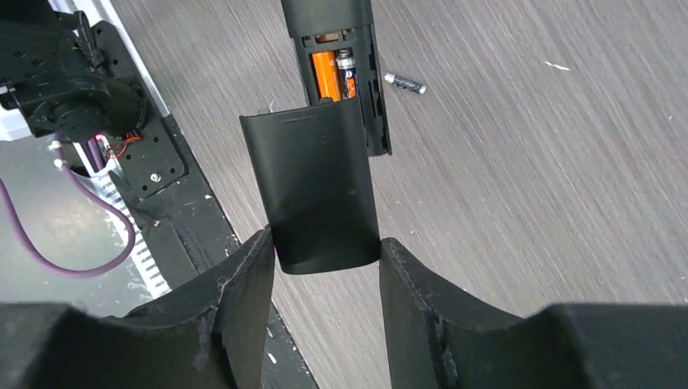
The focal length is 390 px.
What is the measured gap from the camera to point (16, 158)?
45.7 cm

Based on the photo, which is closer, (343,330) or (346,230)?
(346,230)

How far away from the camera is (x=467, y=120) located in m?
0.390

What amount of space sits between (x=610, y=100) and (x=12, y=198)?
0.678m

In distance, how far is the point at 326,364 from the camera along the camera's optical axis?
1.387 ft

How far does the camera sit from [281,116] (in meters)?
0.124

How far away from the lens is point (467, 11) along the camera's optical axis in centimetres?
38.5

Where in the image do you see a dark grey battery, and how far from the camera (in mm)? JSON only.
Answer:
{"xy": [406, 83], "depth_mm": 389}

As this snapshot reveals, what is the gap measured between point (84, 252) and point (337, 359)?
328mm

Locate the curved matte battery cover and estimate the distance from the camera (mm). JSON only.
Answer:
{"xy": [320, 197], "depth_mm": 135}

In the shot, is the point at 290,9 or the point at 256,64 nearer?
the point at 290,9

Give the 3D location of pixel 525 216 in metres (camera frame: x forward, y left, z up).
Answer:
(0.388, -0.181, -0.022)

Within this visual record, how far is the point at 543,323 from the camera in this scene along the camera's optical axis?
4.0 centimetres

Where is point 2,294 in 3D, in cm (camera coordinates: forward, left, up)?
(47.1, 43.3, -12.6)

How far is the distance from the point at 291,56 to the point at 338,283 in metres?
0.249

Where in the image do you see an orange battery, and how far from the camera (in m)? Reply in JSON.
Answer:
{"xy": [326, 76], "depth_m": 0.175}

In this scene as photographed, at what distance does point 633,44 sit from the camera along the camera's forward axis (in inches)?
14.47

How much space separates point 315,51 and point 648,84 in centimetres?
36.1

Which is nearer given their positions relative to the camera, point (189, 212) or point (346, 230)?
point (346, 230)

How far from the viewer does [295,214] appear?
137 millimetres
